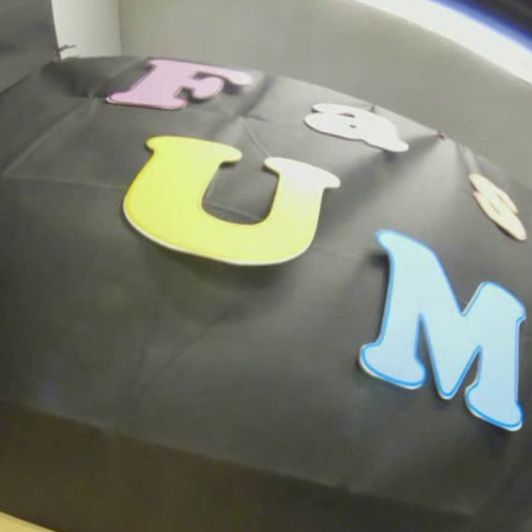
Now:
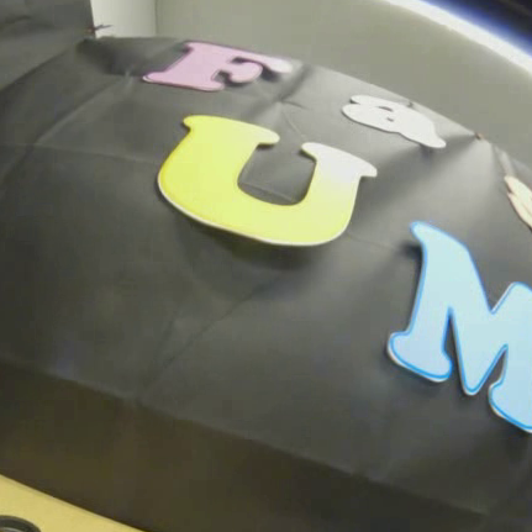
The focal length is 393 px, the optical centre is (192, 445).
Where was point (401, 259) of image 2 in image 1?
[369, 269]
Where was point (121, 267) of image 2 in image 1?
[92, 297]
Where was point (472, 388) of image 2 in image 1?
[447, 392]
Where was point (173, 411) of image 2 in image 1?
[152, 437]
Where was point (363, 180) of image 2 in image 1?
[327, 192]
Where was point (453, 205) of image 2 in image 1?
[418, 209]
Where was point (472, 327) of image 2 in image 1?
[443, 332]
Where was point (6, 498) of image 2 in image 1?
out of view
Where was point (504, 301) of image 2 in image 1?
[474, 302]
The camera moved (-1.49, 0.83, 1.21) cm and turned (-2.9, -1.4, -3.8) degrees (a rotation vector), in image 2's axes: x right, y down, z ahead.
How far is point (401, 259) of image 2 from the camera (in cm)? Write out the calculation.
Same point in image 1: (369, 269)
Lens distortion: too large to triangulate
Estimated depth ~ 51.8 cm
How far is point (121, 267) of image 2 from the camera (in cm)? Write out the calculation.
Same point in image 1: (92, 297)
Lens distortion: too large to triangulate
Estimated depth ~ 49.6 cm
